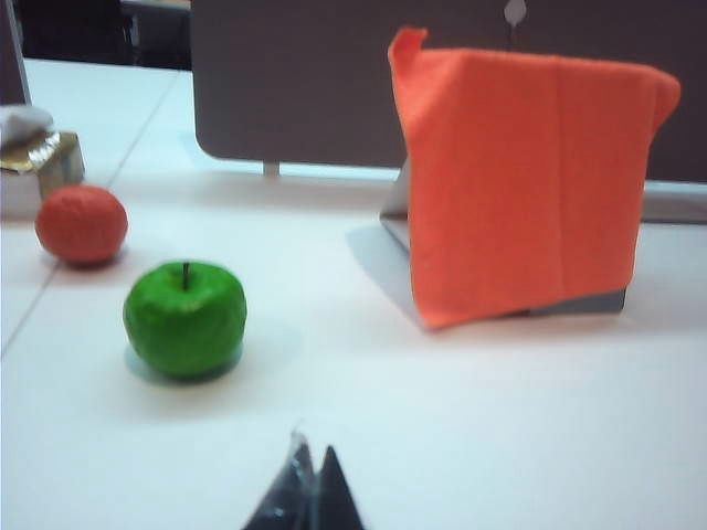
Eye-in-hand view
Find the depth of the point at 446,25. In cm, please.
66.0
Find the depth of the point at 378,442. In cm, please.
32.8
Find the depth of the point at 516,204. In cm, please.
44.0
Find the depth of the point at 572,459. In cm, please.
33.6
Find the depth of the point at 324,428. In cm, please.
33.2
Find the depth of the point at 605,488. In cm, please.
31.9
